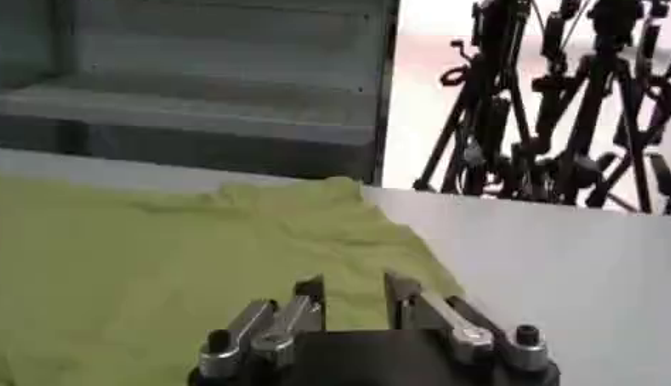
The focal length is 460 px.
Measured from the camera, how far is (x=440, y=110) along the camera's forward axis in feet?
4.435

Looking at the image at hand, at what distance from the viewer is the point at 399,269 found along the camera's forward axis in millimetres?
363

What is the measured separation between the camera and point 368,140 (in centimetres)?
96.8

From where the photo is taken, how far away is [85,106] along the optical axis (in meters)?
1.015

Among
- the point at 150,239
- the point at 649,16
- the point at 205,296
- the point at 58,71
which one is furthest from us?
the point at 58,71

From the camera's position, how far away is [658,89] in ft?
4.010

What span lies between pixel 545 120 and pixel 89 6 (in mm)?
1239

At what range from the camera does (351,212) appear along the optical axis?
1.474 ft

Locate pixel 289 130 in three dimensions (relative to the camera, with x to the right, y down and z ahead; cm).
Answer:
(-9.7, -13.3, 98.7)

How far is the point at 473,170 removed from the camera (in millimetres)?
1019

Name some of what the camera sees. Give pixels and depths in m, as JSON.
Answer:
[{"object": "green cloth", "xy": [101, 262], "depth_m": 0.343}]

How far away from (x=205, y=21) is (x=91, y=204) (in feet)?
3.166

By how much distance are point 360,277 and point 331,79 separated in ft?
3.299

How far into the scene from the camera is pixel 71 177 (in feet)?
1.610

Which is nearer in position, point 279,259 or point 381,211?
point 279,259

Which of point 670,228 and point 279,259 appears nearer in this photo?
point 279,259

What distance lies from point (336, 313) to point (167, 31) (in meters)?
1.194

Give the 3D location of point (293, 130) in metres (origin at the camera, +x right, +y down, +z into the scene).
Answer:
(-0.088, -0.133, 0.986)
